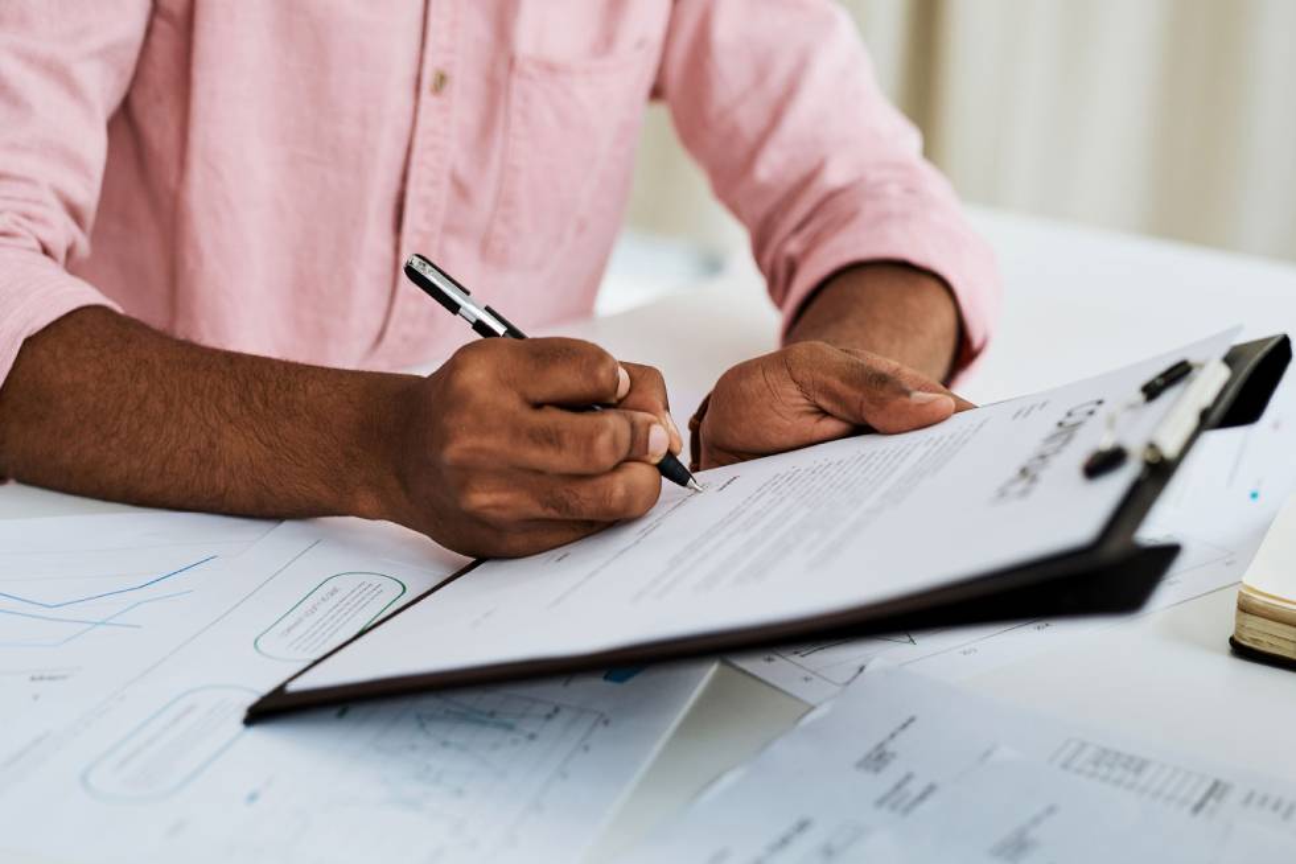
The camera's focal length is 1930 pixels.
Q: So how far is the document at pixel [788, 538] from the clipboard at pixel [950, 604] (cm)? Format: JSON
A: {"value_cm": 9.2}
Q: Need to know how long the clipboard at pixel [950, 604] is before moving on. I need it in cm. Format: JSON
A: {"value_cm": 29.7}
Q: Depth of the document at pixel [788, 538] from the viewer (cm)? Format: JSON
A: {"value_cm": 60.7}
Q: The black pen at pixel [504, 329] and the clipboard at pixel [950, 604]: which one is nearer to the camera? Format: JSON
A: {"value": "clipboard"}
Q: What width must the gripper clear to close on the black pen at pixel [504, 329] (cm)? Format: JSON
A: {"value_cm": 1.0}
